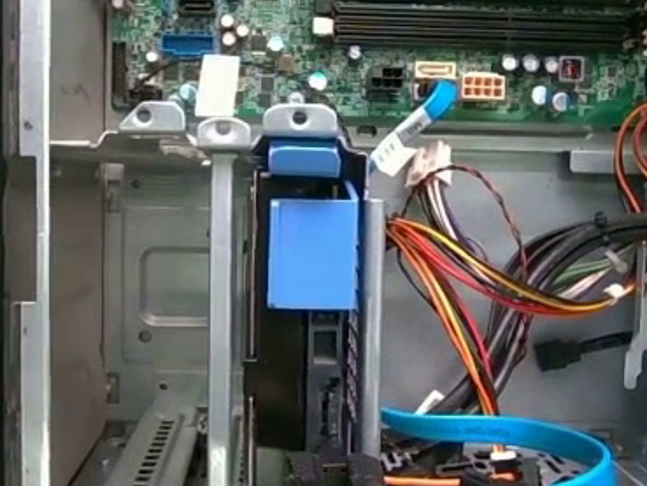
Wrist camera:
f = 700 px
The camera sees the grey metal bay bracket seen at [227, 313] at a depth of 0.170 meters.
From the camera's viewpoint, the closer of point [288, 244] and point [563, 414] is point [288, 244].
The picture puts the disk seen at [312, 258] at a depth of 0.166 meters.
A string stretched from the disk seen at [312, 258] to the grey metal bay bracket seen at [227, 313] would measure 0.025 meters.
The depth of point [398, 118] is 0.309 meters.
In the depth comparison of point [335, 362] and point [391, 9], the closer one is point [335, 362].
Out of point [232, 351] and point [395, 232], the one further from the camera is point [395, 232].
The real-world distance between point [398, 118] and point [395, 232] is approximately 0.061 meters.
